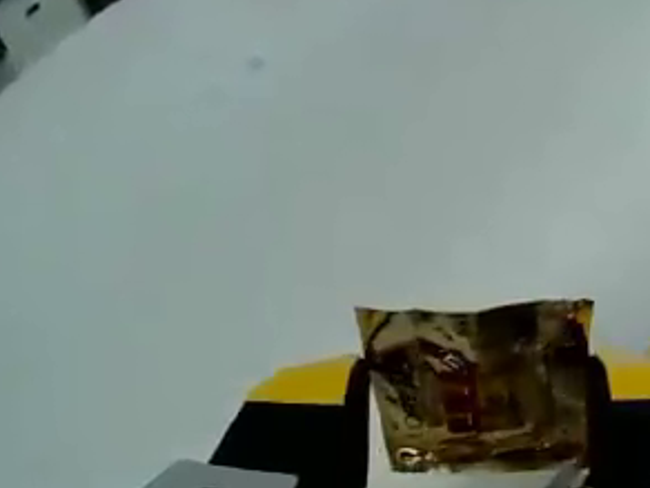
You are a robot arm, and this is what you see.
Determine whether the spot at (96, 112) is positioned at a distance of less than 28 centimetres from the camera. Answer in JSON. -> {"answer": false}
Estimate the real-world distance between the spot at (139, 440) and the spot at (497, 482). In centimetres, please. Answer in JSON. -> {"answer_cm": 18.2}
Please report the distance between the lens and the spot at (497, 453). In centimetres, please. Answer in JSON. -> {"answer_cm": 10.9}
